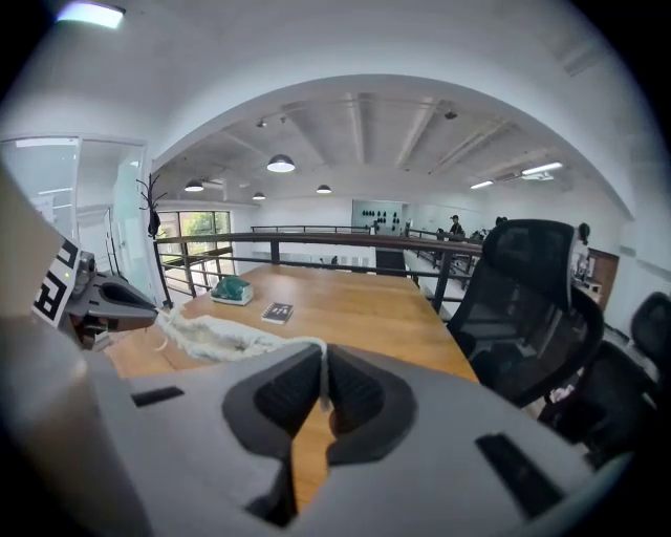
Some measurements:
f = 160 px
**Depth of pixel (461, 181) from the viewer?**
4.67 meters

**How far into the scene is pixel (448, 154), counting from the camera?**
3.51 meters

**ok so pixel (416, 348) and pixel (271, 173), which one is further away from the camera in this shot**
pixel (271, 173)

